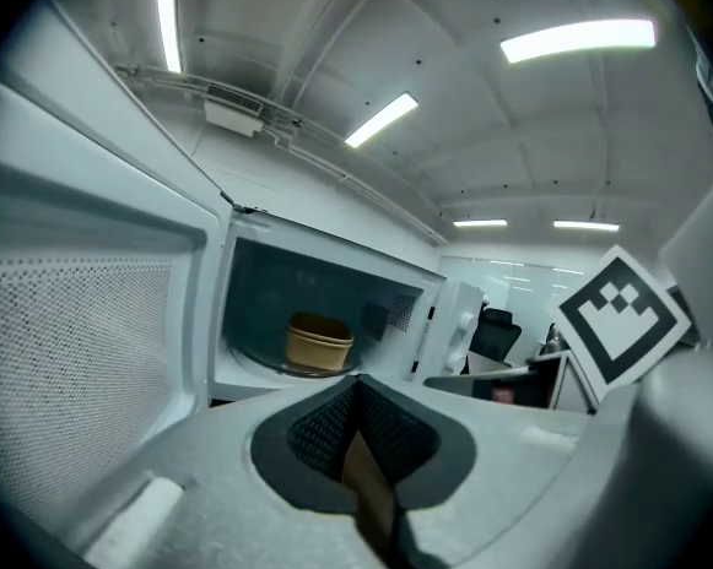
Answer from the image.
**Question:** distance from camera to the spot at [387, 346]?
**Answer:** 35.5 centimetres

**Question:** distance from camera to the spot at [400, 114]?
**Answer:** 163.5 centimetres

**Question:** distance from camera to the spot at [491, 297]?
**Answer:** 404.5 centimetres

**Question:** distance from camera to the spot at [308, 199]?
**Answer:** 338.7 centimetres

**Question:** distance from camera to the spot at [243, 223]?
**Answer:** 18.0 centimetres

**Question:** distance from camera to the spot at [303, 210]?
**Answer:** 338.3 centimetres

